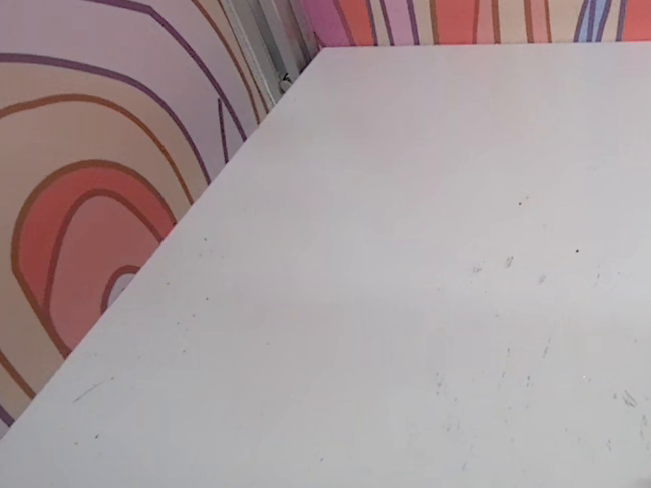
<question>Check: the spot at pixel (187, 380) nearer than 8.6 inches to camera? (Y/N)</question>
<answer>N</answer>
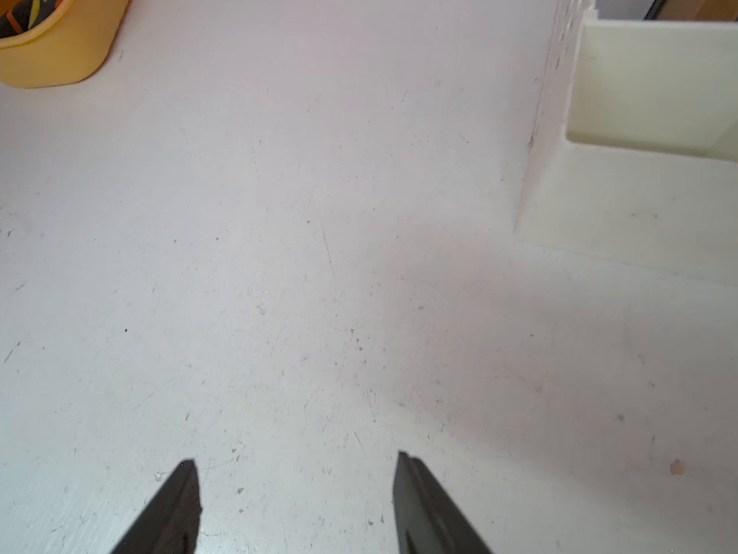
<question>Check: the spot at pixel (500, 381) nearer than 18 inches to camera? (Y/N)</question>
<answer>Y</answer>
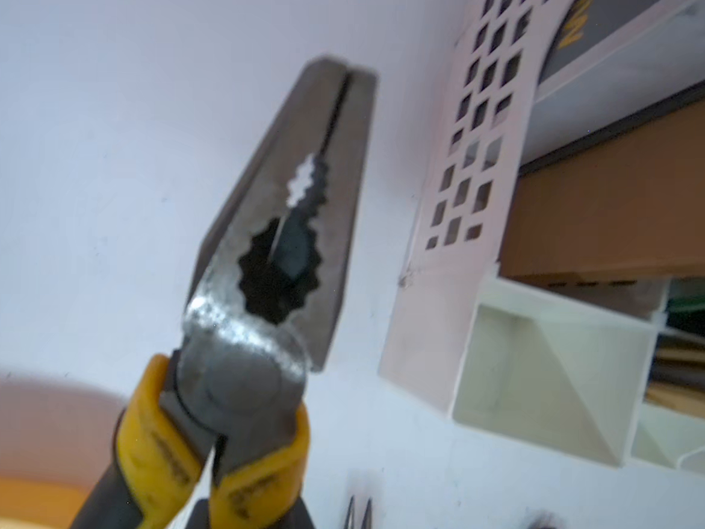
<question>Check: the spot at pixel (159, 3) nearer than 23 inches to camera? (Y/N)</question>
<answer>Y</answer>
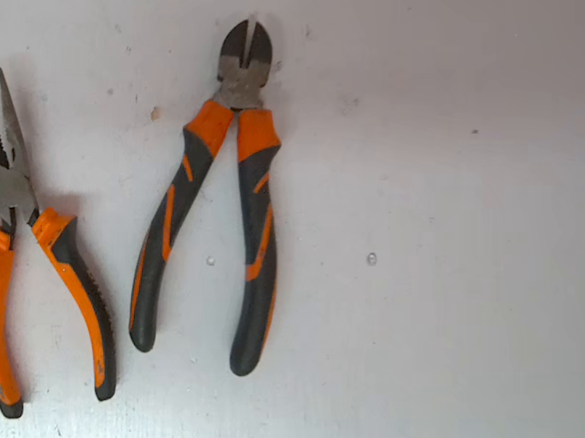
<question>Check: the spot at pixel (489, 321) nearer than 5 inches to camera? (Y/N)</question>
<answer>N</answer>
